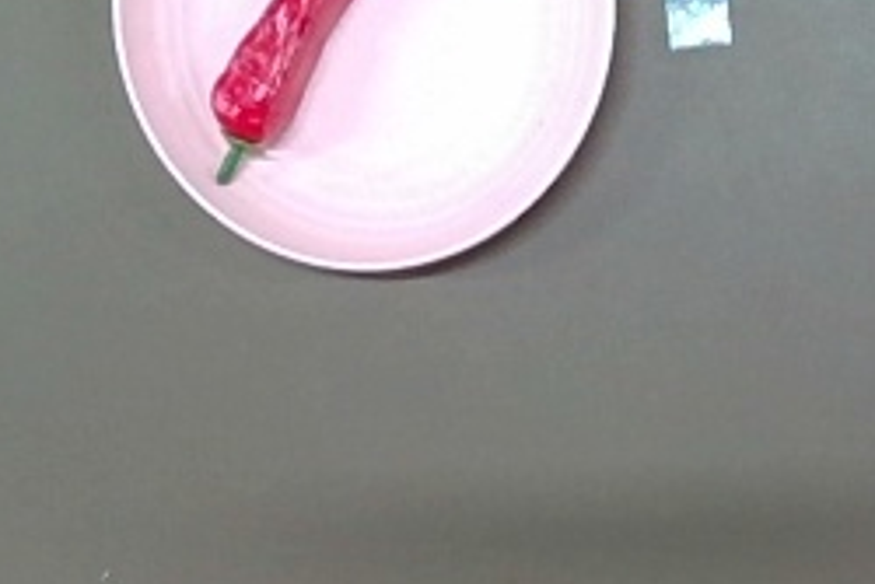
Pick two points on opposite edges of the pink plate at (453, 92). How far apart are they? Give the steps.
True size ≈ 19.8 cm
Edge pixels: (113, 5), (614, 5)
Size in pixels = 614 - 113 = 501 px
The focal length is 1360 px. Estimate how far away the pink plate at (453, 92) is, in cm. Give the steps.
Depth = focal length · true size / size in pixels = 1360 · 19.8 / 501 = 53.7 cm
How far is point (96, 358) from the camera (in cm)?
58.1
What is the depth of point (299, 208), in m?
0.553
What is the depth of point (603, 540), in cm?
56.9
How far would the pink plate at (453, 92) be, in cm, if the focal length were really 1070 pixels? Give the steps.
Depth = focal length · true size / size in pixels = 1070 · 19.8 / 501 = 42.3 cm
